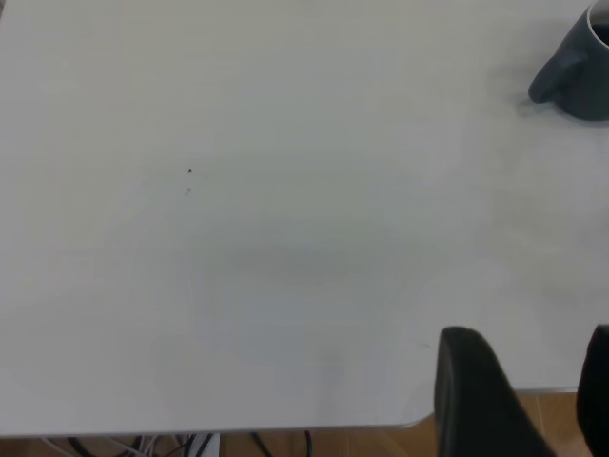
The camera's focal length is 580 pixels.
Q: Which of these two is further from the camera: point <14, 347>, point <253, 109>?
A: point <253, 109>
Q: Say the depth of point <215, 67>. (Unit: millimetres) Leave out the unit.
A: 594
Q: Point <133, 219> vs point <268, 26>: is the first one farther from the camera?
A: nope
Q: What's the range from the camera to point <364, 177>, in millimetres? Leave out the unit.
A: 538
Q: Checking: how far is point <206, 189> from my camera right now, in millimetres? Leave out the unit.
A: 533
